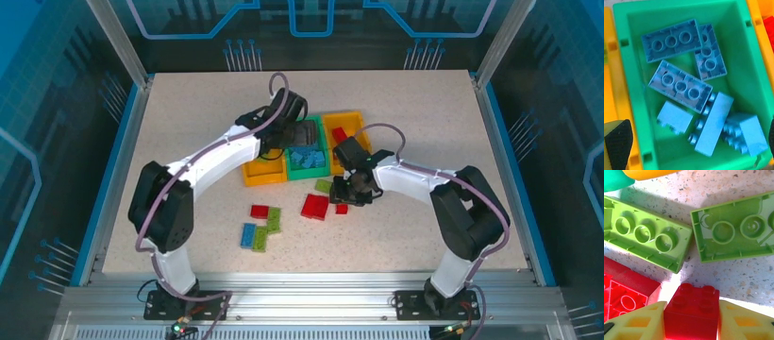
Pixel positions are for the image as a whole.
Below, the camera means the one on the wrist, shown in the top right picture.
Operator: Quick one: depth of the green bin at (637, 89)?
Robot: About 15.0 centimeters
Operator: Would you say the green bin at (637, 89) is left or right of the gripper?
Robot: Left
